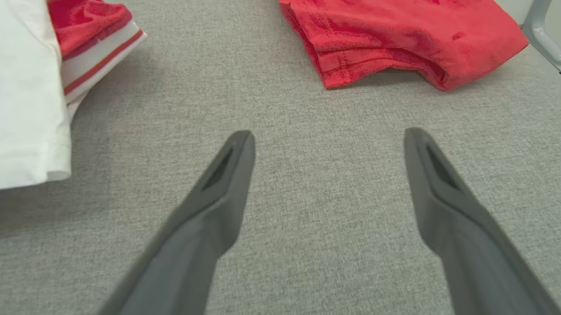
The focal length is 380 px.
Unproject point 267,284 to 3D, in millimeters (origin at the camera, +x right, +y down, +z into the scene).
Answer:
(-5, 55, 172)

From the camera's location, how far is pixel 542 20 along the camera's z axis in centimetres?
88.7

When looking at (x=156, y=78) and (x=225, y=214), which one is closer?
(x=225, y=214)

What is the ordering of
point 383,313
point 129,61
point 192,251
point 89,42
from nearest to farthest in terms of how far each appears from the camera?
point 192,251
point 383,313
point 89,42
point 129,61

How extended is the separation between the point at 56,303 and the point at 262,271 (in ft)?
0.279

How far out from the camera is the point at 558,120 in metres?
0.238

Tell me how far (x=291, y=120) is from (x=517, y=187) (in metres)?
0.137

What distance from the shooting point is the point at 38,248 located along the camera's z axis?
180mm

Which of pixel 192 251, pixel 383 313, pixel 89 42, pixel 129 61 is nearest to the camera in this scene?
pixel 192 251

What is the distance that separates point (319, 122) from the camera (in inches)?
8.91

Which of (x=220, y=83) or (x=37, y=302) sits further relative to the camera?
(x=220, y=83)

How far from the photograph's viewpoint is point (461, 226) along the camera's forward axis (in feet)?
0.248

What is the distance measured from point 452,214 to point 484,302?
1.9 centimetres

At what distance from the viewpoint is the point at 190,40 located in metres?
0.274

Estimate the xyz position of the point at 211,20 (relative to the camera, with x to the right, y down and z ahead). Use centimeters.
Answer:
(-5.5, -11.0, 29.4)

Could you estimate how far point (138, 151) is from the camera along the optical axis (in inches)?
8.27

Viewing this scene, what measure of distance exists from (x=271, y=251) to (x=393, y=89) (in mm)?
139

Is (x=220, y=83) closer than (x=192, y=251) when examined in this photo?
No

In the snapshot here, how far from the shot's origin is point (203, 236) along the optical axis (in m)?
0.080

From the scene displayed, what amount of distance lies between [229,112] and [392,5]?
0.439 feet

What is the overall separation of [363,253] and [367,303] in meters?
0.022

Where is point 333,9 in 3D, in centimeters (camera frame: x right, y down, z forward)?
(3.7, -10.3, 24.8)

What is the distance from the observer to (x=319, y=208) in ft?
0.633
